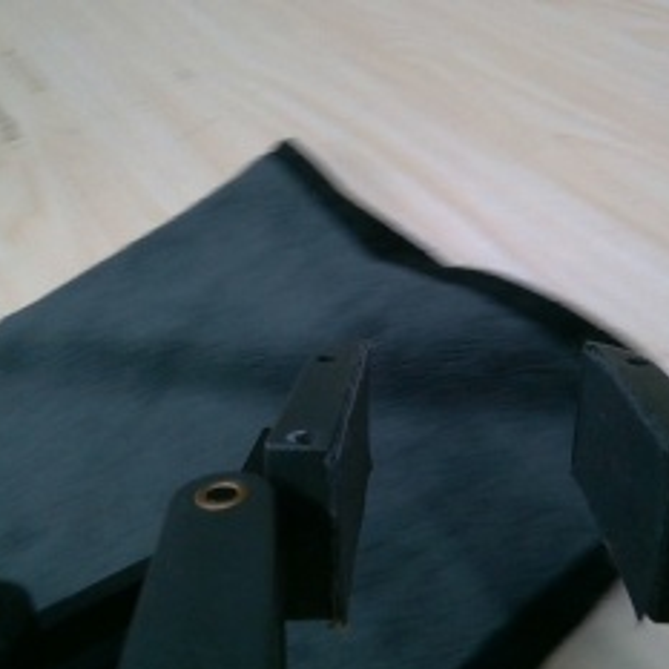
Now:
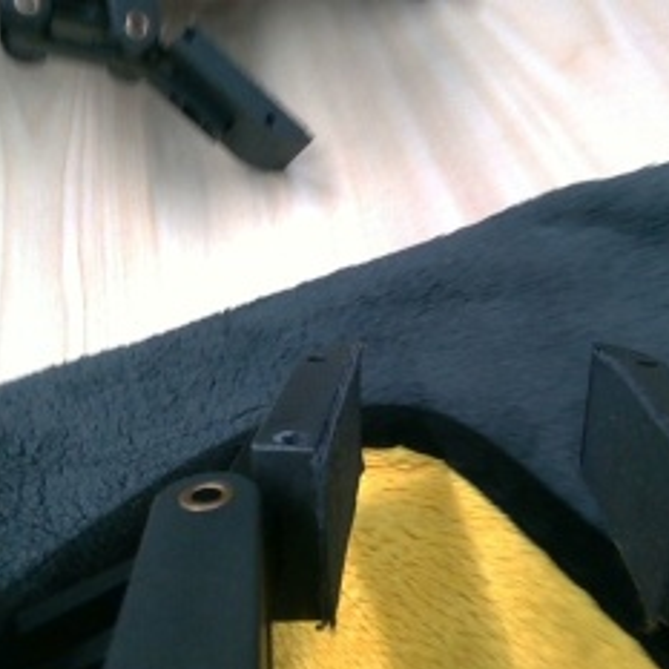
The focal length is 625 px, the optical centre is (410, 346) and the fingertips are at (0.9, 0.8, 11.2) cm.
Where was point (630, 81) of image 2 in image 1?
[50, 238]
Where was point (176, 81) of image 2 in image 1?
out of view
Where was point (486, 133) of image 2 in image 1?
out of view
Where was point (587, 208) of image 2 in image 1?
out of view
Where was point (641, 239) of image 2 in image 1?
[4, 371]
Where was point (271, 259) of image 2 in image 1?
out of view
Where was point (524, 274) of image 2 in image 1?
out of view
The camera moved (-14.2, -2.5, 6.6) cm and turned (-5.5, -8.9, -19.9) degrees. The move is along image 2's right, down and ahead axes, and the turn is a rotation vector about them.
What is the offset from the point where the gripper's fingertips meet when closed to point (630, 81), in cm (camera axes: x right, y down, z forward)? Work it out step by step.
Same point in image 1: (50, 238)
Lens distortion: small
With the camera's turn undone = (50, 238) rotated by (5.5, 8.9, 19.9) degrees = (224, 89)
Parallax in x = 224 - 630 = -406 px
Pixels from centre = 224 - 410 = -186 px
Depth = (focal length * move right - pixels from centre * move ahead) / parallax = (625 * (-14.2) - (-186) * 6.6) / (-406) = (-8875 - (-1227.6)) / (-406) = -7647.4 / (-406) = 18.8 cm
Right of the camera = (x - centre x) * depth / focal length = (630 - 410) * 18.8 / 625 = 6.6 cm
Down from the camera = (y - centre y) * depth / focal length = (81 - 346) * 18.8 / 625 = -8.0 cm
From the fingertips = (right, down, depth) - fingertips = (6.6, -8.0, 18.8) - (0.9, 0.8, 11.2) = (5.7, -8.8, 7.6) cm
Between the fingers? no
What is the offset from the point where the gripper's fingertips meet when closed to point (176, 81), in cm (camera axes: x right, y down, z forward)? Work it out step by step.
Same point in image 1: out of view, so can't triangulate
Estimated depth ~ 15.4 cm
Right of the camera = (x - centre x) * depth / focal length = (176 - 410) * 15.4 / 625 = -5.8 cm
Down from the camera = (y - centre y) * depth / focal length = (81 - 346) * 15.4 / 625 = -6.5 cm
From the fingertips = (right, down, depth) - fingertips = (-5.8, -6.5, 15.4) - (0.9, 0.8, 11.2) = (-6.7, -7.3, 4.2) cm
Between the fingers? no
